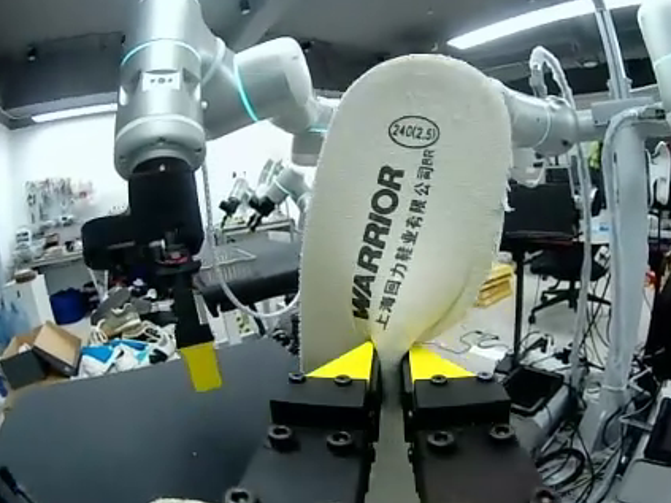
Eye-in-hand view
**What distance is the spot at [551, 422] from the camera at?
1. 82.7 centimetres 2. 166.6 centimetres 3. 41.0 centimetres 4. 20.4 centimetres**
1. 82.7 centimetres

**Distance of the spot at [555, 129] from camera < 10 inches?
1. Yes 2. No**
2. No

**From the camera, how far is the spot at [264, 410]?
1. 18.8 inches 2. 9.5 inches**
1. 18.8 inches

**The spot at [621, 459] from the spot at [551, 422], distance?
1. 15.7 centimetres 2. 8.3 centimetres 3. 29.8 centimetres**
3. 29.8 centimetres

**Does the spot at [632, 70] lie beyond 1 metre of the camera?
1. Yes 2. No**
1. Yes

